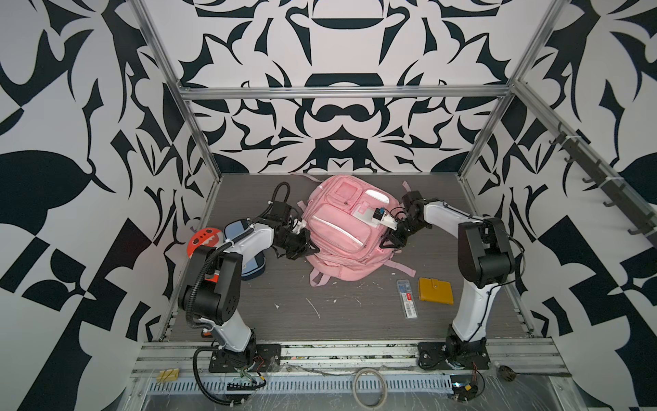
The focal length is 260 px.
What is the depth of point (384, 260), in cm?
94.2
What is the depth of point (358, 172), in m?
1.288
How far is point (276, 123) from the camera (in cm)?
108.6
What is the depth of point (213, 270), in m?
0.525
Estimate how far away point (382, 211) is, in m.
0.897
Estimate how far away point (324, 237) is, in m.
0.904
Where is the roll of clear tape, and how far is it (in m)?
(355, 396), 0.680 m
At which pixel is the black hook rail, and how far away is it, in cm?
(571, 147), 69.8 cm
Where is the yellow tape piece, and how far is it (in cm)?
(170, 374), 71.4 cm
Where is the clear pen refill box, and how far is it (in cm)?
(404, 286), 88.3 cm
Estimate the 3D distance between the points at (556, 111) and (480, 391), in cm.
83.0
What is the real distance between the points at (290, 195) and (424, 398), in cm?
69.5
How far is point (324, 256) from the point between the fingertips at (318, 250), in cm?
3.5
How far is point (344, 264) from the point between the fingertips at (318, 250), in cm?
10.0
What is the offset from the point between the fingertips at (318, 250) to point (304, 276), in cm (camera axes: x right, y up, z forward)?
-5.1, -9.5, 2.4
